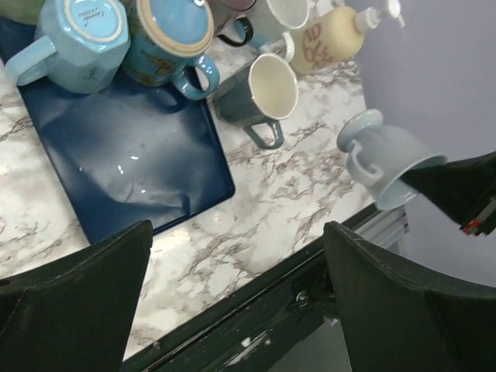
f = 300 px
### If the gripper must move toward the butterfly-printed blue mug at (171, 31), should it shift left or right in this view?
left

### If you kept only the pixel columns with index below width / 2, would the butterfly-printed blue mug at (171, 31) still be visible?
yes

